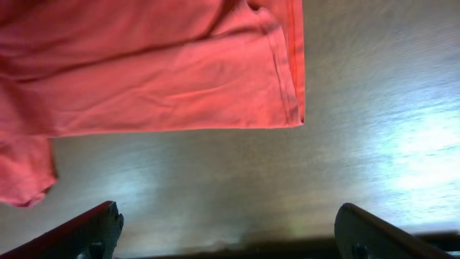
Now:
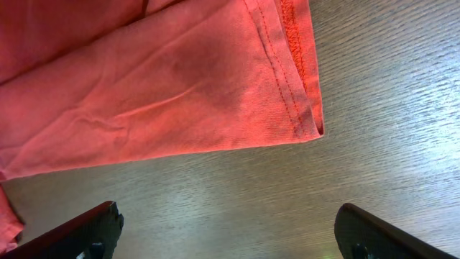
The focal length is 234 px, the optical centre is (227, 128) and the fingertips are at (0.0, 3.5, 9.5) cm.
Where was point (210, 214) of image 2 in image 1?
[217, 178]
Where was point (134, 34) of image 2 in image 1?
[198, 46]
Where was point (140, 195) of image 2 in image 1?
[167, 159]
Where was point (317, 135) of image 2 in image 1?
[300, 123]
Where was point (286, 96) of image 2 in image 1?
[284, 97]
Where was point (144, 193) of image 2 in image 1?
[171, 157]
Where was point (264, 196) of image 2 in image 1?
[259, 166]
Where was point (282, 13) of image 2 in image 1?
[289, 49]
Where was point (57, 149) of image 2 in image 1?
[113, 116]
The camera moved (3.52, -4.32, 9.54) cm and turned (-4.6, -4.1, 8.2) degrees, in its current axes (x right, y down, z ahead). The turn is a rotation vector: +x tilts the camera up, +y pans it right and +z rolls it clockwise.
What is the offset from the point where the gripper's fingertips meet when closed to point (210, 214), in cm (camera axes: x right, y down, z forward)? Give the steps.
In image 1: (217, 178)
Lens distortion: small
Without the rotation = (217, 178) rotated by (4.6, 4.1, -8.2) degrees = (240, 158)
Shift in y = 158 - 214 = -56 px
Pixels from centre = 158 - 128 = 30 px
Depth = (focal length * move down - pixels from centre * move ahead) / shift = (234 * (-4.32) - 30 * 9.54) / (-56) = (-1010.88 - 286.2) / (-56) = -1297.08 / (-56) = 23.2 cm
Right of the camera = (x - centre x) * depth / focal length = (210 - 227) * 23.2 / 234 = -1.7 cm
Down from the camera = (y - centre y) * depth / focal length = (214 - 128) * 23.2 / 234 = 8.5 cm
From the fingertips = (right, down, depth) - fingertips = (-1.7, 8.5, 23.2) - (0.0, 3.5, 9.5) = (-1.7, 5.0, 13.7) cm
Would the fingertips close on that exact spot? no
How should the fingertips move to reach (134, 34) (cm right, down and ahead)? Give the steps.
In image 1: (198, 46)
Lens distortion: small
Without the rotation = (198, 46) rotated by (4.6, 4.1, -8.2) degrees = (201, 29)
Shift in x = 201 - 134 = 67 px
Pixels from centre = 201 - 227 = -26 px
Depth = (focal length * move right - pixels from centre * move ahead) / shift = (234 * 3.52 - (-26) * 9.54) / 67 = (823.68 - (-248.04)) / 67 = 1071.72 / 67 = 16.0 cm
Right of the camera = (x - centre x) * depth / focal length = (134 - 227) * 16.0 / 234 = -6.4 cm
Down from the camera = (y - centre y) * depth / focal length = (34 - 128) * 16.0 / 234 = -6.4 cm
From the fingertips = (right, down, depth) - fingertips = (-6.4, -6.4, 16.0) - (0.0, 3.5, 9.5) = (-6.4, -9.9, 6.5) cm
Would the fingertips close on that exact spot? no
